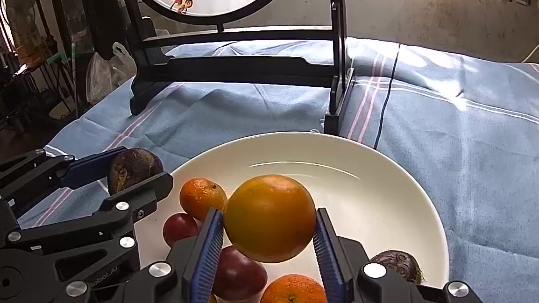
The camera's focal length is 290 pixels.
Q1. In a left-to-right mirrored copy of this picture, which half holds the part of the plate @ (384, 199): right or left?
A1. Left.

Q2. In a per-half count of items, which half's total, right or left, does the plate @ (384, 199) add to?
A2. Right.

